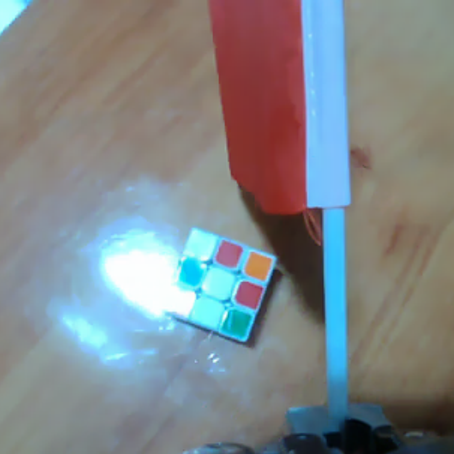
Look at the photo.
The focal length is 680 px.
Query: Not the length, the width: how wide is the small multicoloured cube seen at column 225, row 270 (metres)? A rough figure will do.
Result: 0.06 metres
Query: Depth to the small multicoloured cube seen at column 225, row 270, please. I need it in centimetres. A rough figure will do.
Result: 42 centimetres
